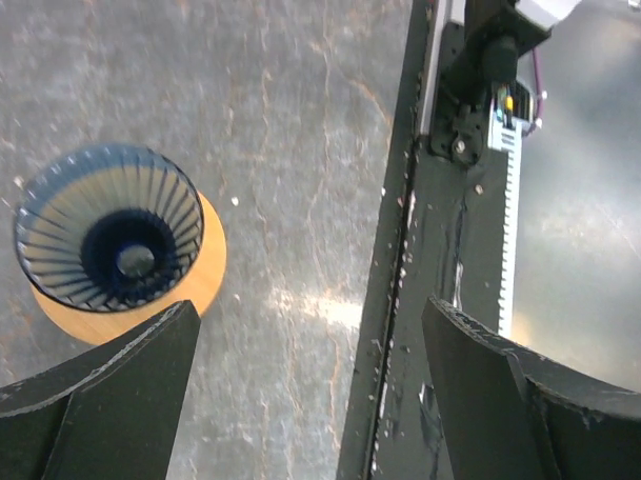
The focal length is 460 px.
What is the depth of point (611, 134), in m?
0.584
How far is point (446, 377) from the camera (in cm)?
12.3
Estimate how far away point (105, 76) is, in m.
0.475
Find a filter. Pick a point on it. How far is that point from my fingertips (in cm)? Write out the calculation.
Where the fingertips would meet: pixel (309, 310), depth ≈ 14.9 cm
Filter: pixel (111, 218), depth ≈ 28.9 cm
Ahead = object depth − fingertip depth = 28.9 − 14.9 = 14.0 cm
Right of the fingertips ≈ -12.8 cm
Down from the fingertips ≈ -4.1 cm
Straight-line distance = √(ahead² + right² + down²) = √(14.0² + (-12.8)² + (-4.1)²) = 19.4 cm
